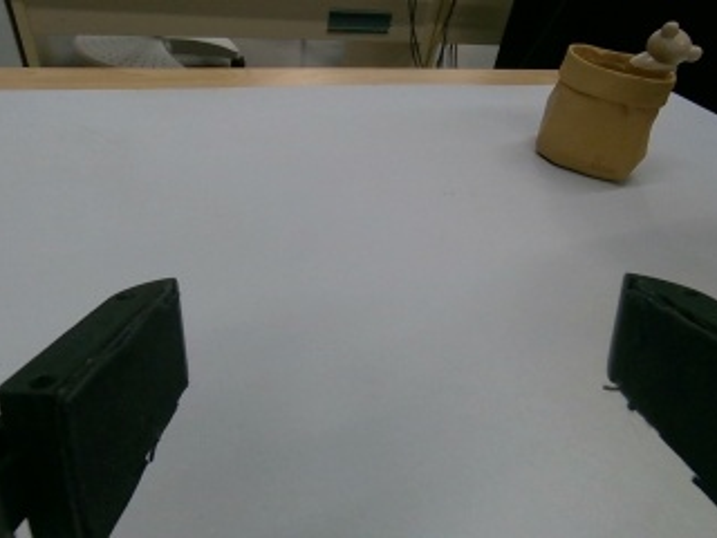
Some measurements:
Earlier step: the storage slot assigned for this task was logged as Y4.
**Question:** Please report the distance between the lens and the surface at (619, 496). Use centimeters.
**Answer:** ~17.9 cm

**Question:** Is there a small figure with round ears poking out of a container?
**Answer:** Yes, there is.

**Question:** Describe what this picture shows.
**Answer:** Two dark gripper fingers are spread apart over a mostly empty white tabletop, with a tan pouch holding a pale bear-like figure near the far right.

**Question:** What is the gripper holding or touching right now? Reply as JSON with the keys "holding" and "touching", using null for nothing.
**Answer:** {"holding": null, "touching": null}

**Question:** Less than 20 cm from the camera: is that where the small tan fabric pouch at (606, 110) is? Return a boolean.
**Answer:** false

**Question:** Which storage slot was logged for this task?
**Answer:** The storage slot logged for this task was Y4.

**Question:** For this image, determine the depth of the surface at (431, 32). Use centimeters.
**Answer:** ~155.1 cm

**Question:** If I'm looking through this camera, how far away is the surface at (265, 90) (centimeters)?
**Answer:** ~39.6 cm

